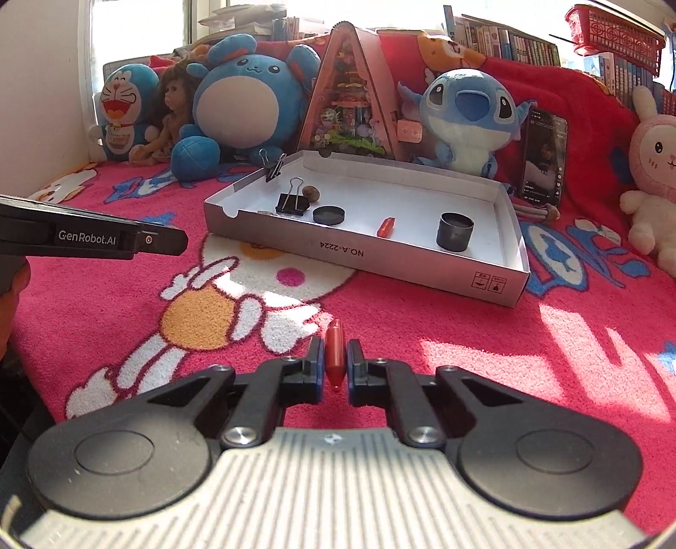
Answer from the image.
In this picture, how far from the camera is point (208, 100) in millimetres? 444
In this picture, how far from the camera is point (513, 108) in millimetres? 357
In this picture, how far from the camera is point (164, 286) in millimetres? 239
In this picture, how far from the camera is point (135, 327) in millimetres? 198
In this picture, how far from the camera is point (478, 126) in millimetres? 363
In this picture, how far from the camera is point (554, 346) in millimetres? 188
